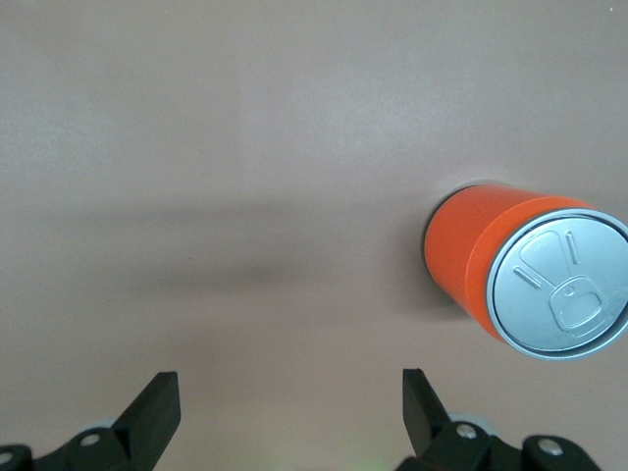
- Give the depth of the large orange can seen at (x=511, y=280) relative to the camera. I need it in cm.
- approx. 38.6 centimetres
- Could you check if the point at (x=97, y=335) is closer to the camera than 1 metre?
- yep
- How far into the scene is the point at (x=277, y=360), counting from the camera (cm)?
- approx. 62.6 centimetres
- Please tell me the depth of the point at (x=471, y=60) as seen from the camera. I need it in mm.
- approx. 528 millimetres
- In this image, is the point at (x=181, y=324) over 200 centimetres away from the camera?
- nope
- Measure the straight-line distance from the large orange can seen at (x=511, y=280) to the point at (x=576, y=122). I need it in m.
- approx. 0.319 metres
